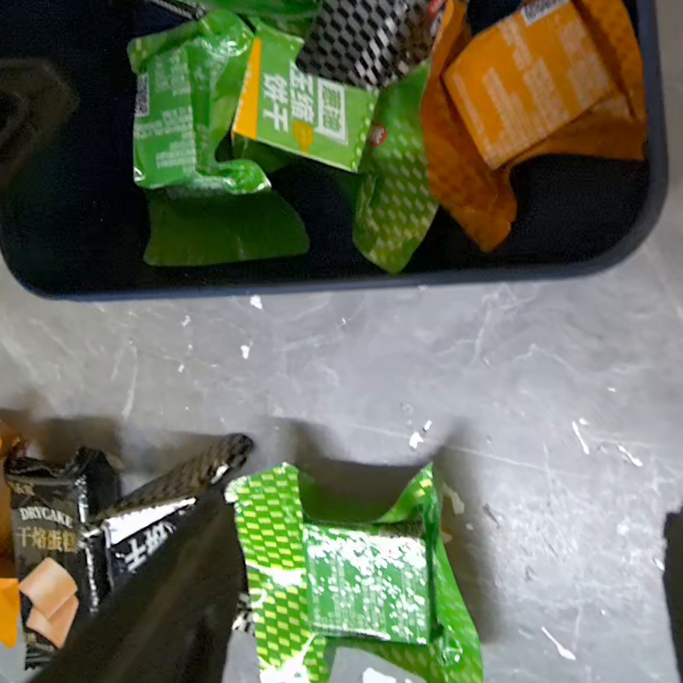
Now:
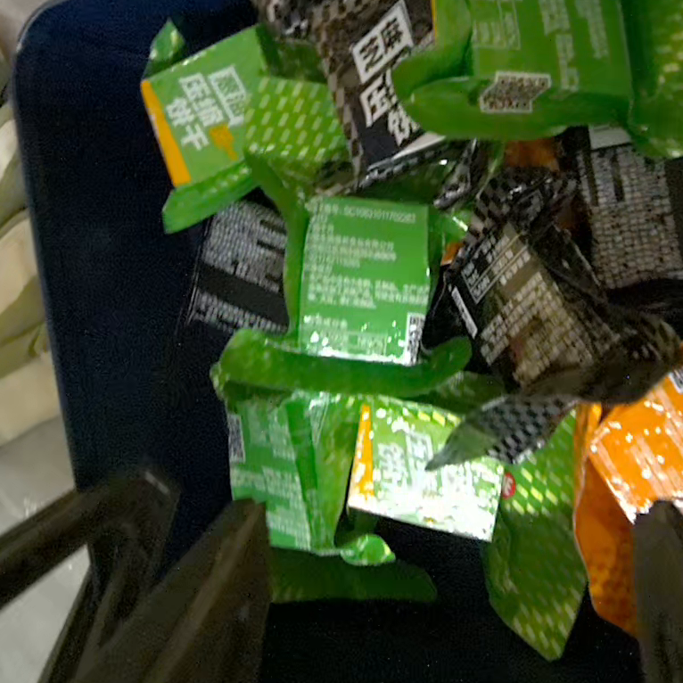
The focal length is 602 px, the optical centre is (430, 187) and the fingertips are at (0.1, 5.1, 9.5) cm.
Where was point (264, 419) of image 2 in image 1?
[167, 66]
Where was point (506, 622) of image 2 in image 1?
[365, 256]
